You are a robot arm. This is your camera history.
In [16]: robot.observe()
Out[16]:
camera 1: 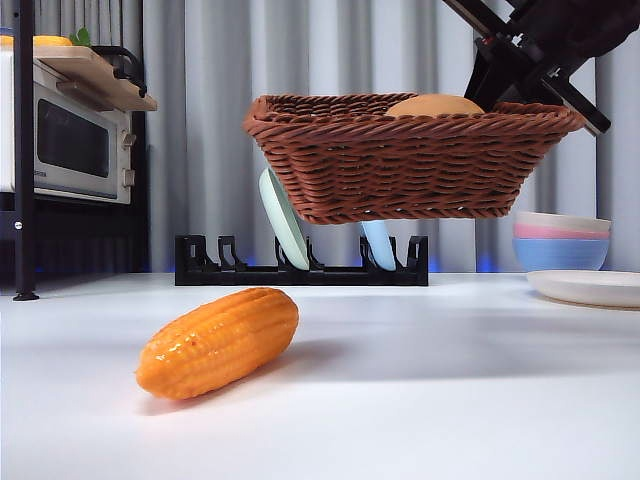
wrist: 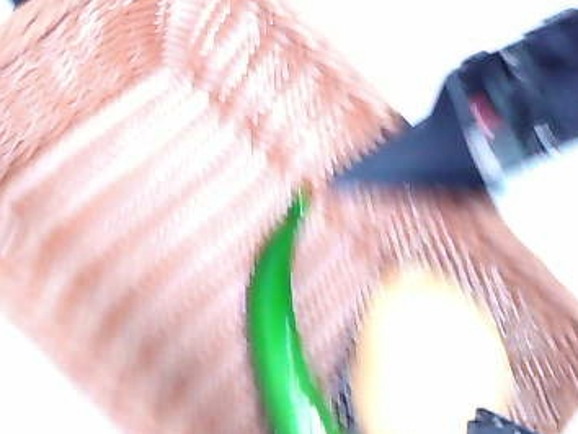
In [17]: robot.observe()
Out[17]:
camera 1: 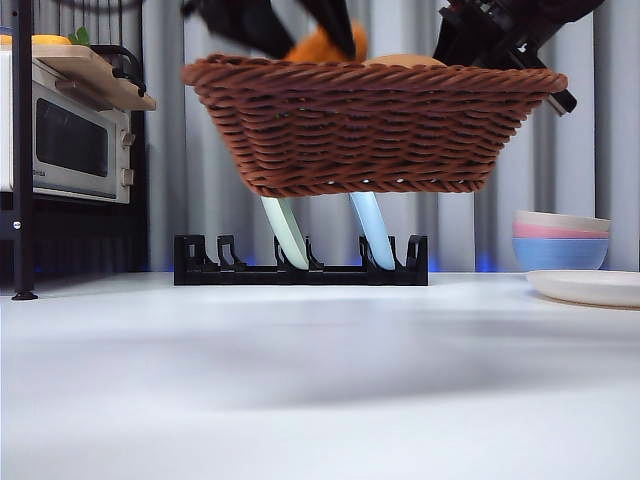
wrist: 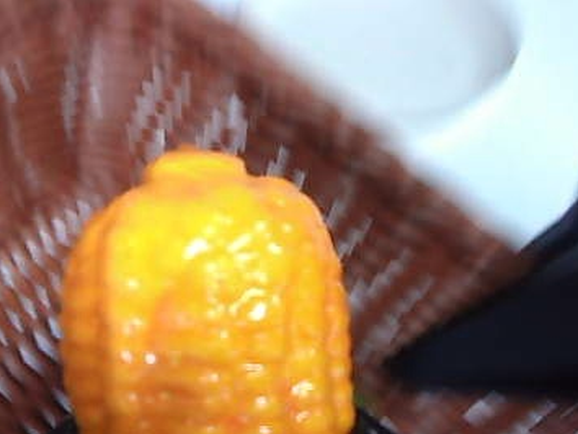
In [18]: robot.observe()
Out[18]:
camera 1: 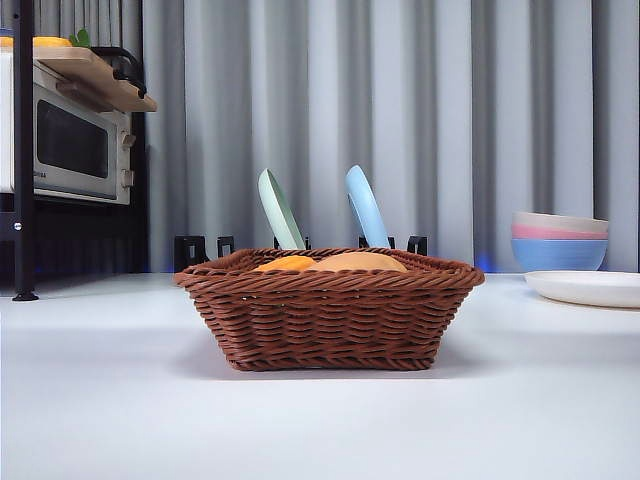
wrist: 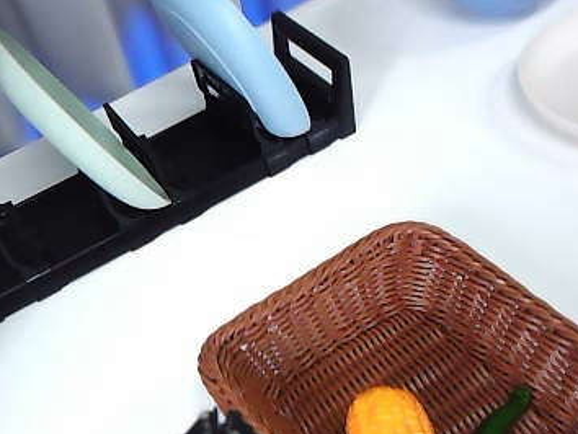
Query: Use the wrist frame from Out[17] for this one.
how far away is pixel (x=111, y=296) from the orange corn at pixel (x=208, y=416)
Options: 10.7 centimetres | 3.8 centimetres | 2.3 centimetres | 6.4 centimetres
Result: 2.3 centimetres
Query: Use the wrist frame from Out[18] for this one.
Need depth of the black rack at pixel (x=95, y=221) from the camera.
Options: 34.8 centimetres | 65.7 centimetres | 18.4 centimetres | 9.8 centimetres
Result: 65.7 centimetres
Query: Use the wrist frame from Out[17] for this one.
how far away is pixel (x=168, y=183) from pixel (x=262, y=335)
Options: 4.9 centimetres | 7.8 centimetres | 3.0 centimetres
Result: 3.0 centimetres
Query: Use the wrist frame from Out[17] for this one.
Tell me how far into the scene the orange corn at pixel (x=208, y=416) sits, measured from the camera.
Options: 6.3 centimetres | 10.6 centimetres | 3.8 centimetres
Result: 10.6 centimetres
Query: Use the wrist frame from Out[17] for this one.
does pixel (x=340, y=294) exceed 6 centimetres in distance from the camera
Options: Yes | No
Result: Yes
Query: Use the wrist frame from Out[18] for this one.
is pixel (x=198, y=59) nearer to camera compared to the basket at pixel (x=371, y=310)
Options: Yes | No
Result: No
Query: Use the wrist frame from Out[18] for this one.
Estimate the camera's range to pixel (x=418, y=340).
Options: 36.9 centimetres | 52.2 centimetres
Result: 52.2 centimetres
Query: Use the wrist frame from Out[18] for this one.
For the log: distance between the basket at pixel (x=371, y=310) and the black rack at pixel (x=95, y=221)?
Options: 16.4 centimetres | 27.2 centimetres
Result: 27.2 centimetres
